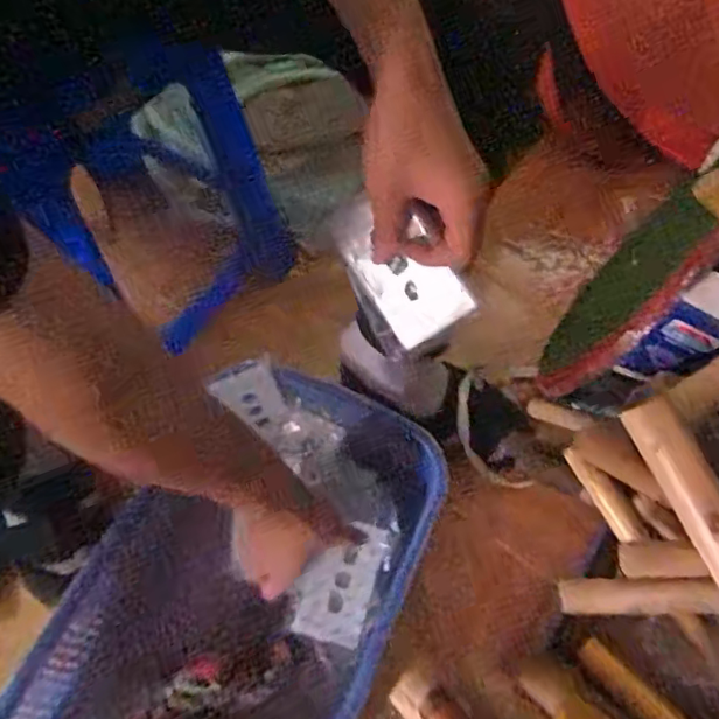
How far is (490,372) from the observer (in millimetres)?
901

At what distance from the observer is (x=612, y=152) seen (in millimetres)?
1005

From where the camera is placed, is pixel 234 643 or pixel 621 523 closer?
pixel 621 523

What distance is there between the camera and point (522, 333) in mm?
955

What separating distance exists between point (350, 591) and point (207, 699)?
16.3 centimetres

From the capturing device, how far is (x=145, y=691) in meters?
0.697

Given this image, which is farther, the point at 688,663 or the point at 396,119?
the point at 688,663

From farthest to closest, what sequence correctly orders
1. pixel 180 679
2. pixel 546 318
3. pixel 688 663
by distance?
1. pixel 546 318
2. pixel 180 679
3. pixel 688 663

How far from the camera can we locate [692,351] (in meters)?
0.614

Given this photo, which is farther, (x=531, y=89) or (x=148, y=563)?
(x=531, y=89)

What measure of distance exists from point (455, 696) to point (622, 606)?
154 millimetres

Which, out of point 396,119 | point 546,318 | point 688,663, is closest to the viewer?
point 396,119

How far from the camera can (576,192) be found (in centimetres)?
102.5

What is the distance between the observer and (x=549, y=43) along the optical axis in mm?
1006

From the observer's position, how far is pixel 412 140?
0.414 metres

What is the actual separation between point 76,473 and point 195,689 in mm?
258

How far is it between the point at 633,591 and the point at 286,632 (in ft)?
1.166

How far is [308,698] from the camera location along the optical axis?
71.0cm

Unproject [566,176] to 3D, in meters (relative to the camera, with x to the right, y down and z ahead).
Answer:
(0.345, -0.307, 1.029)

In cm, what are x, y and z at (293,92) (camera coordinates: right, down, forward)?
(-11.1, -47.0, 109.5)

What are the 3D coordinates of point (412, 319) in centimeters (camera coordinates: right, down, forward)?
(4.3, -3.5, 50.2)

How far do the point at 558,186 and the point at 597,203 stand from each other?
0.068 meters

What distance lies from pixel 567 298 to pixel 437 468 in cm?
37.8
